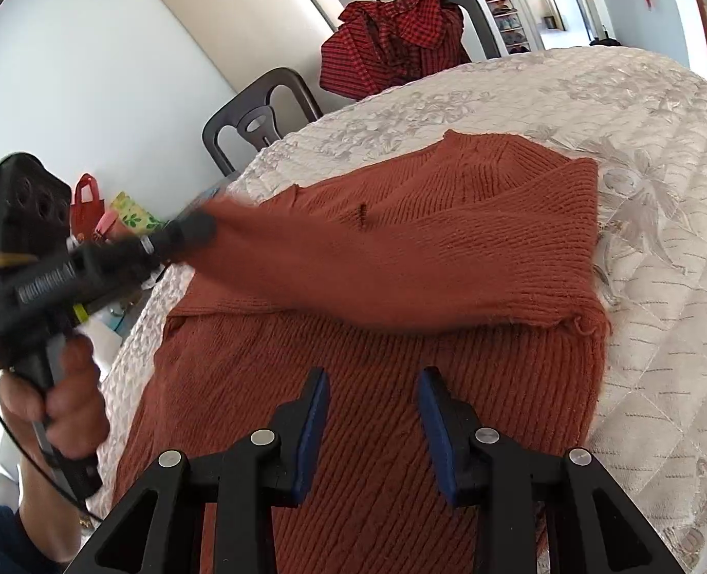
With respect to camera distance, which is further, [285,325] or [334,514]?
[285,325]

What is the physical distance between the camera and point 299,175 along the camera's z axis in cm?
37.6

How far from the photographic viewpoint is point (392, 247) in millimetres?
153

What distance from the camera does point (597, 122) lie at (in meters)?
0.155

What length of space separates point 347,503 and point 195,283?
263 millimetres

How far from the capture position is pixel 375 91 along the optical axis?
664 millimetres

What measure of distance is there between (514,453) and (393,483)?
49 mm

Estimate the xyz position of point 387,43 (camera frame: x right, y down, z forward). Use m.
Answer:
(0.068, -0.562, 0.565)

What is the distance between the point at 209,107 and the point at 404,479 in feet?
3.934

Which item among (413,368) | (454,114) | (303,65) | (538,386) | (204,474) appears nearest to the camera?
(204,474)

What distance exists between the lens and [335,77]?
690mm

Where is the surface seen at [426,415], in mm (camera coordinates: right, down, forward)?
(23, 41, 93)

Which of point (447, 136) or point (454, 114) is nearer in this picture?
point (447, 136)

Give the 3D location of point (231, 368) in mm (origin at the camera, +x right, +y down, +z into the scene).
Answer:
(-73, 48, 175)

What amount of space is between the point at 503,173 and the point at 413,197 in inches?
2.20

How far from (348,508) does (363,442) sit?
2.7cm

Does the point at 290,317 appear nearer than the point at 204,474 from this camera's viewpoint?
No

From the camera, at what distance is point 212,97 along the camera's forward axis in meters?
0.914

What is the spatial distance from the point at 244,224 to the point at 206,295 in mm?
139

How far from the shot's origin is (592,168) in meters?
0.115

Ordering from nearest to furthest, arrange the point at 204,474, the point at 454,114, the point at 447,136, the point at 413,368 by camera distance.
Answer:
the point at 204,474
the point at 413,368
the point at 447,136
the point at 454,114

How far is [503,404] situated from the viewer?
90 millimetres

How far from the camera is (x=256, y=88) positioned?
690 millimetres
